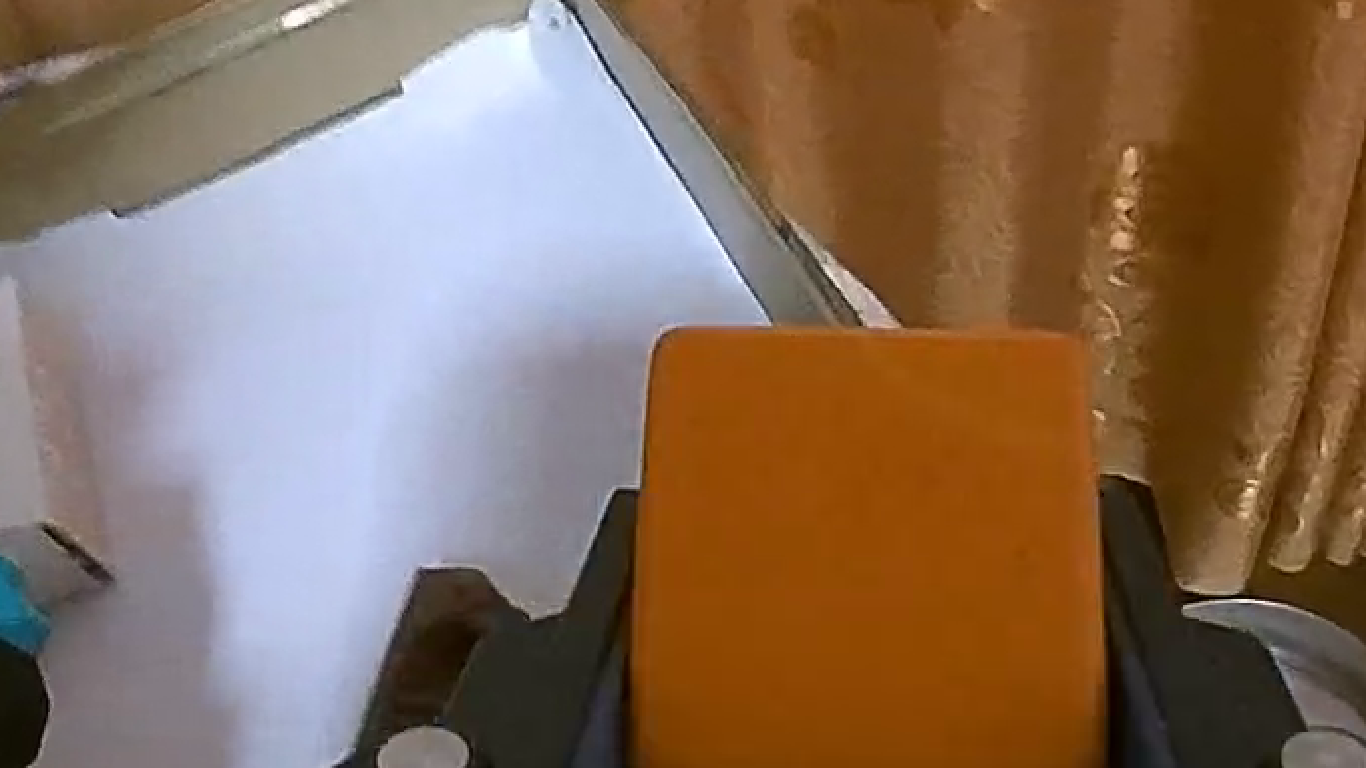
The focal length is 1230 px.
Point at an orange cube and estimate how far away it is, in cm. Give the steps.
Location: (865, 593)
Edges: (635, 563), (1098, 563)
Size in pixels = 1098 − 635 = 463 px
Real size ≈ 3.7 cm
Depth = focal length × real size ÷ size in pixels = 1230 × 3.7 ÷ 463 = 9.8 cm
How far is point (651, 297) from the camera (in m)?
0.24
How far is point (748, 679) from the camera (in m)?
0.09
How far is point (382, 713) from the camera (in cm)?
16.7
